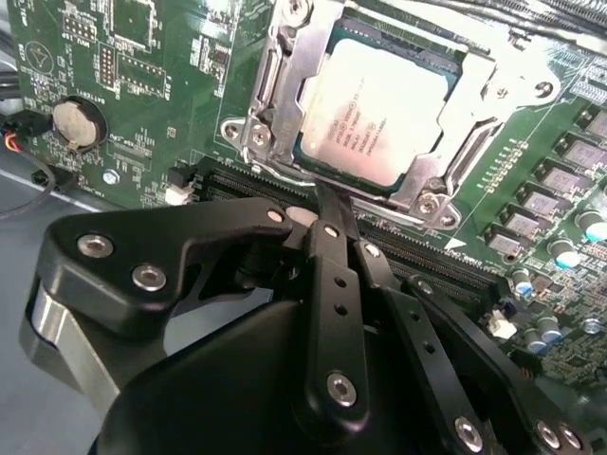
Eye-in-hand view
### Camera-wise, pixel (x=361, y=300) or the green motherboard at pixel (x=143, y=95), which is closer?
Pixel (x=361, y=300).

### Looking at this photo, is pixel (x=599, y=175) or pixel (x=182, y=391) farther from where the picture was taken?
Pixel (x=599, y=175).

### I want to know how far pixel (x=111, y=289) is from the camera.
6.4 centimetres.

